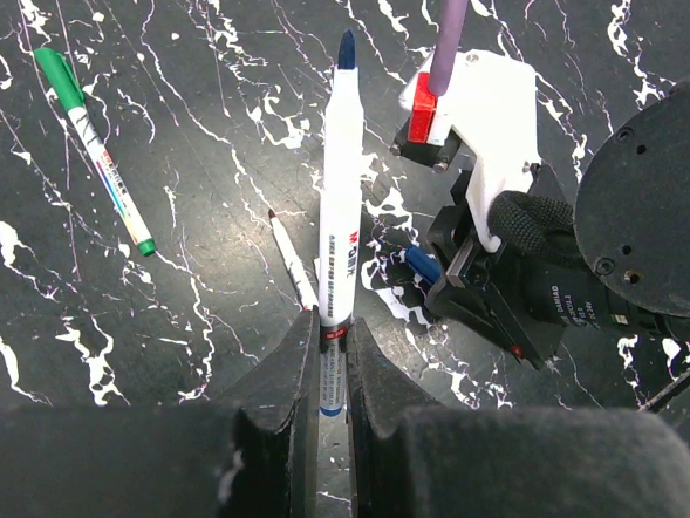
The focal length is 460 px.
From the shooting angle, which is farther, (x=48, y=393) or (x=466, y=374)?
(x=466, y=374)

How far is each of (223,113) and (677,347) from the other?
39.4 centimetres

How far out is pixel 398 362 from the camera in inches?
3.98

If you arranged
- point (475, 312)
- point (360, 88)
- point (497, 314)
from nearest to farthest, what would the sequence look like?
1. point (497, 314)
2. point (475, 312)
3. point (360, 88)

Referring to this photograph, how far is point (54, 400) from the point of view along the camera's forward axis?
274 mm

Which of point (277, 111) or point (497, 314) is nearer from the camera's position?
point (497, 314)

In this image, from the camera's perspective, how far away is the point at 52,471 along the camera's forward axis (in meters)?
0.031

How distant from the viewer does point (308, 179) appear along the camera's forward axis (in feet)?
1.041

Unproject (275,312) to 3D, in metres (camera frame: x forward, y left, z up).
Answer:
(0.306, 0.046, -0.036)

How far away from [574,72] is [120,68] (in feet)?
1.110

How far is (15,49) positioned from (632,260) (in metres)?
0.352

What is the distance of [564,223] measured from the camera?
182mm

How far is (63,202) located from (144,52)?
111mm

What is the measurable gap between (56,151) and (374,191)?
207 mm

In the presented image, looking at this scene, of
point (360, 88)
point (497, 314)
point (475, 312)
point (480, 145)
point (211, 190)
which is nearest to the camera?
point (480, 145)

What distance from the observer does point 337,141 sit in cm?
9.7

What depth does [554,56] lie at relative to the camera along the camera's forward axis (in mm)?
366

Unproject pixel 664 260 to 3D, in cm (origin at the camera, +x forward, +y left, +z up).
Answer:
(11.4, -7.9, 0.0)

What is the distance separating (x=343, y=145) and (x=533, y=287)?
14.3 centimetres

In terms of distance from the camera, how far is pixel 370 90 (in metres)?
0.332

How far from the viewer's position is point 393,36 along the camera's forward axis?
33.8 cm

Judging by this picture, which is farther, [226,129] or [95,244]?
[226,129]

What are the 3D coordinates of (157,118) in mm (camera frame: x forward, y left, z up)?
(300, 123, 92)
